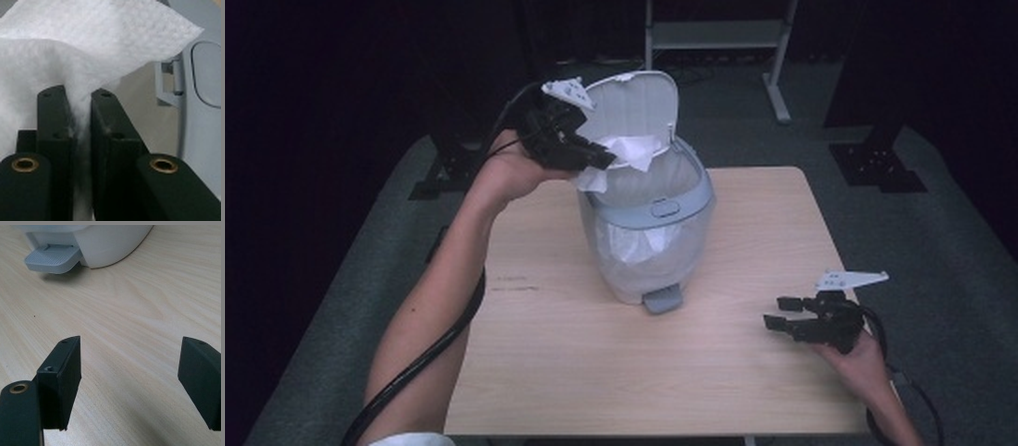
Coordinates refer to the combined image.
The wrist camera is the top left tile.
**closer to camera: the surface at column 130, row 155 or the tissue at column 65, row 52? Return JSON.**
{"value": "surface at column 130, row 155"}

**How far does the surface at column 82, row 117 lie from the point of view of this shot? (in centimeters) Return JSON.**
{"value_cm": 9.5}

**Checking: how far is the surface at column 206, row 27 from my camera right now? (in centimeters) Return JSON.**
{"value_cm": 19.8}

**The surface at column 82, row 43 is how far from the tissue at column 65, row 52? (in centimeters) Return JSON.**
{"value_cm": 1.1}

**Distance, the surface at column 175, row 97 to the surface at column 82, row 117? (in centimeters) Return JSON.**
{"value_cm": 9.6}

